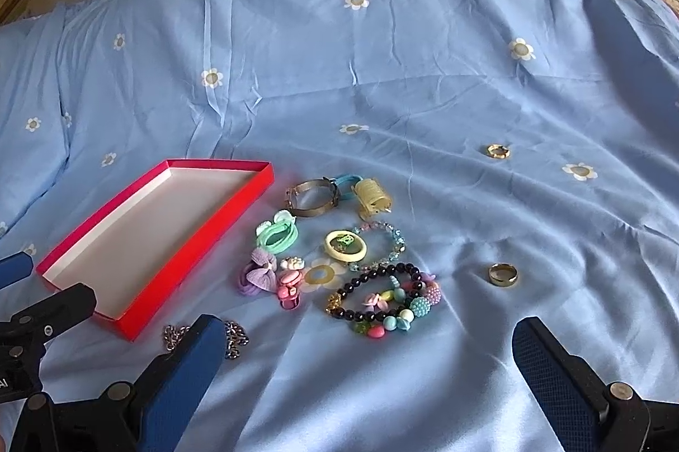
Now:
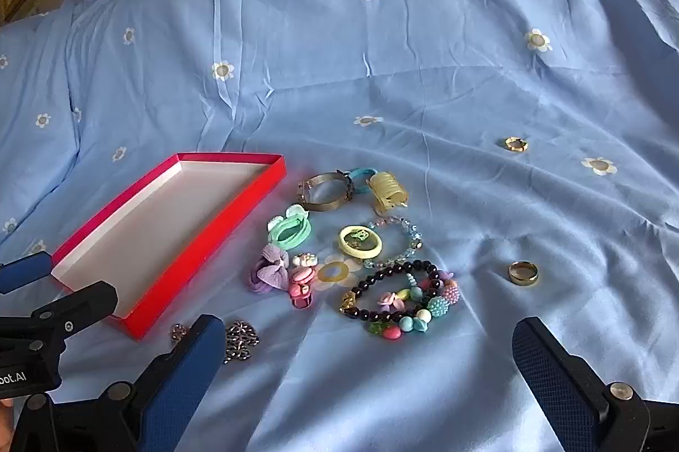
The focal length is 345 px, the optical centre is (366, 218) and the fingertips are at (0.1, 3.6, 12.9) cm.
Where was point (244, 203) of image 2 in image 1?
[233, 209]
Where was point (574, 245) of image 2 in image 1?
[553, 247]
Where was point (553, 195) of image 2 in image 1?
[533, 200]
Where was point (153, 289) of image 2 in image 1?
[144, 292]
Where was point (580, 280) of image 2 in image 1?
[558, 280]
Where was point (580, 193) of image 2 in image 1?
[559, 197]
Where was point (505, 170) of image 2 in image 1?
[486, 176]
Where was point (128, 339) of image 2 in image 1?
[120, 341]
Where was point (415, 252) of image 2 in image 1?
[398, 255]
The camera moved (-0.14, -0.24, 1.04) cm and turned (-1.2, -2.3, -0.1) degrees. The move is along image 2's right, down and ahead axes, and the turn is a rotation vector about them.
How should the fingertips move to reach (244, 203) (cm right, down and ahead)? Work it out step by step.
Same point in image 1: (233, 209)
Lens distortion: small
Without the rotation = (233, 209) rotated by (1.2, 2.3, 0.1) degrees = (249, 202)
Shift in x = 249 - 244 = 5 px, too small to triangulate
Estimated depth ≈ 35.7 cm
Right of the camera ≈ -13.2 cm
Down from the camera ≈ -1.6 cm
From the fingertips = (right, down, depth) - fingertips = (-13.2, -1.6, 35.7) - (0.1, 3.6, 12.9) = (-13.3, -5.2, 22.8) cm
Between the fingers? no
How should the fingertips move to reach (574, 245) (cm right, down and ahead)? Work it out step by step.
Same point in image 1: (553, 247)
Lens distortion: too large to triangulate
Estimated depth ≈ 24.1 cm
Right of the camera ≈ 16.8 cm
Down from the camera ≈ 2.2 cm
From the fingertips = (right, down, depth) - fingertips = (16.8, 2.2, 24.1) - (0.1, 3.6, 12.9) = (16.7, -1.4, 11.2) cm
Between the fingers? no
